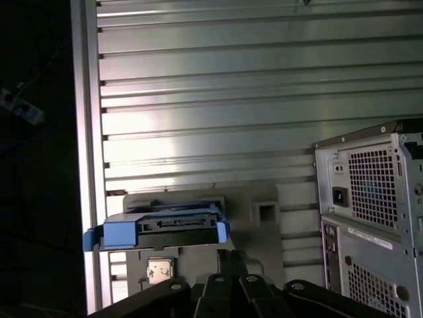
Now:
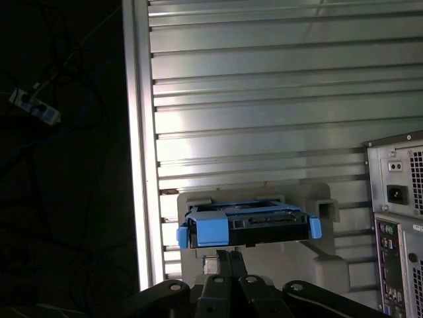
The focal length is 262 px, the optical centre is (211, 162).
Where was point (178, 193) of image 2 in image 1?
[125, 194]
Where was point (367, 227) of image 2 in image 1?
[316, 229]
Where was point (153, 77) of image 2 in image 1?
[101, 78]
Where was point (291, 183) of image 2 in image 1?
[240, 184]
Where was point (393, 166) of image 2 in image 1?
[337, 168]
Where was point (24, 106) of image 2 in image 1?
[8, 106]
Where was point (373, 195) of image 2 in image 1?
[321, 197]
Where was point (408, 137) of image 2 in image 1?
[343, 139]
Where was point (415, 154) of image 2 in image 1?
[352, 155]
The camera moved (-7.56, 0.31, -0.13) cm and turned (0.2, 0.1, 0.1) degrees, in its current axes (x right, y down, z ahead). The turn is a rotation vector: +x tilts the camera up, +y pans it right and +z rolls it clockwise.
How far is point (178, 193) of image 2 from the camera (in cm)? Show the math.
Match in image 1: (125, 194)
Lens distortion: small
Corrected for the turn = (125, 194) rotated by (-0.2, -0.1, -0.1) degrees = (125, 195)
Shift in x = 125 - 178 = -53 px
Pixels from centre = 125 - 211 = -86 px
Depth = (focal length × move right - pixels from centre × move ahead) / shift = (262 × (-7.56) - (-86) × (-0.13)) / (-53) = (-1980.72 - 11.18) / (-53) = -1991.9 / (-53) = 37.6 cm
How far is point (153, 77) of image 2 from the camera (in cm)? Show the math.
Match in image 1: (101, 78)
Lens distortion: small
Corrected for the turn = (101, 78) rotated by (-0.2, -0.1, -0.1) degrees = (100, 79)
Shift in x = 100 - 153 = -53 px
Pixels from centre = 100 - 211 = -111 px
Depth = (focal length × move right - pixels from centre × move ahead) / shift = (262 × (-7.56) - (-111) × (-0.13)) / (-53) = (-1980.72 - 14.43) / (-53) = -1995.15 / (-53) = 37.6 cm
